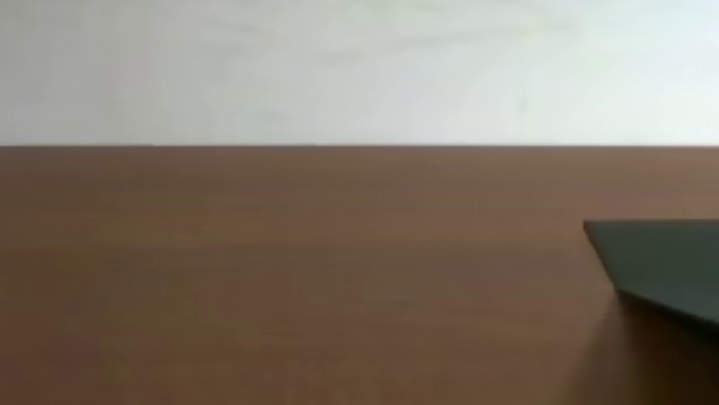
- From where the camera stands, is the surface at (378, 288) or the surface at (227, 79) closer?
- the surface at (378, 288)
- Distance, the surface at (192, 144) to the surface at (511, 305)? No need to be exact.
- about 30 centimeters
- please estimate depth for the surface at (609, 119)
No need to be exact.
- about 64 centimeters
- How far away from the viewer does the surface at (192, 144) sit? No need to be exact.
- about 64 centimeters
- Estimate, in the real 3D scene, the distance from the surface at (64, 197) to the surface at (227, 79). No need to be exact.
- about 14 centimeters
